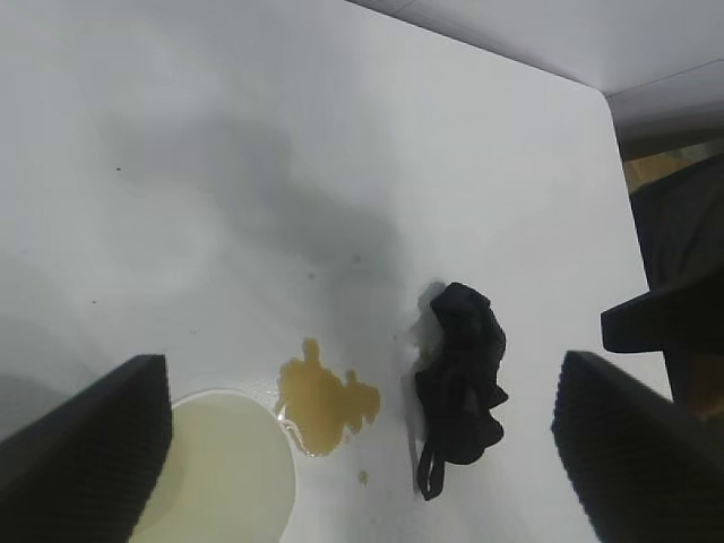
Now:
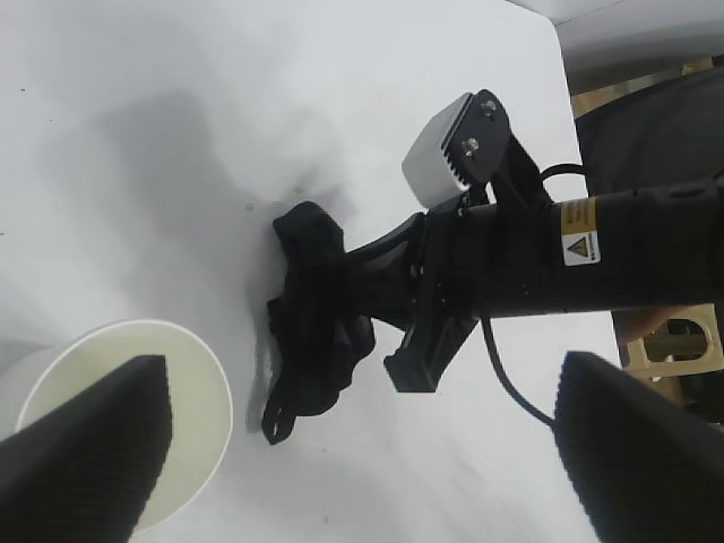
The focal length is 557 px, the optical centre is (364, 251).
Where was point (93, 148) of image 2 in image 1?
[175, 222]
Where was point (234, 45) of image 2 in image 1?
[304, 126]
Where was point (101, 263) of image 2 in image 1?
[175, 329]
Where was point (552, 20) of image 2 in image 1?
[604, 93]
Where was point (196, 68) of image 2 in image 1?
[269, 147]
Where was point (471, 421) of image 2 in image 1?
[524, 499]
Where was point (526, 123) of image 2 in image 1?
[579, 194]
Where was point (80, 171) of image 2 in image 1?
[163, 243]
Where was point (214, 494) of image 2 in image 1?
out of view
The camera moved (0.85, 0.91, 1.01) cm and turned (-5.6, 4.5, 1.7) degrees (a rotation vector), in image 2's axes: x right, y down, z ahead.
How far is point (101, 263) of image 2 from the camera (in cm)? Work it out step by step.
Match in image 1: (175, 329)
Lens distortion: small
Without the rotation = (175, 329) rotated by (5.6, -4.5, -1.7) degrees = (129, 282)
Shift in x = 129 - 101 = 28 px
Pixels from centre = 129 - 364 = -235 px
Depth = (focal length · move right - pixels from centre · move ahead) / shift = (557 · 0.85 - (-235) · 1.01) / 28 = (473.45 - (-237.35)) / 28 = 710.8 / 28 = 25.4 cm
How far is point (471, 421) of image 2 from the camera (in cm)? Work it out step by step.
Match in image 1: (524, 499)
Lens distortion: small
Without the rotation = (524, 499) rotated by (5.6, -4.5, -1.7) degrees = (479, 428)
Shift in x = 479 - 471 = 8 px, too small to triangulate
Estimated depth ≈ 46.6 cm
